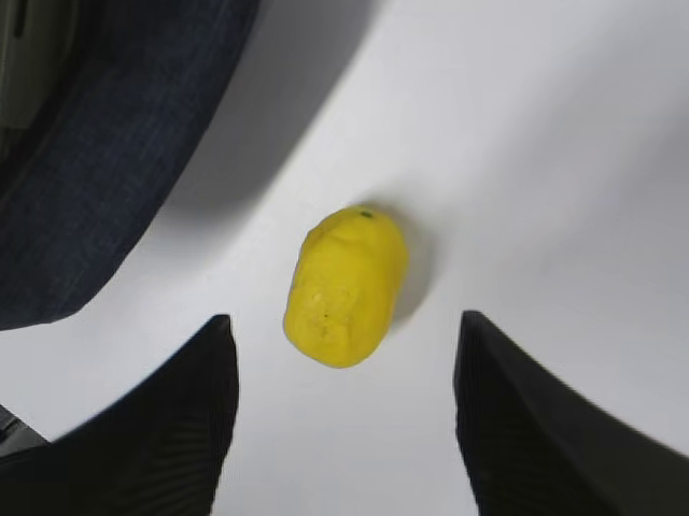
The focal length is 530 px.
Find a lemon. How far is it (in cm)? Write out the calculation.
Location: (345, 284)
Edges: (323, 363), (370, 207)
Apparent size = √((370 − 323)² + (363 − 207)²) = 163 px
Physical size ≈ 5.9 cm
Depth = focal length × physical size ÷ apparent size = 530 × 5.9 ÷ 163 = 19.2 cm
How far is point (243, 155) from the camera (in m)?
0.237
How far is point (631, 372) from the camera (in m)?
0.210
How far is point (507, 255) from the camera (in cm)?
21.2
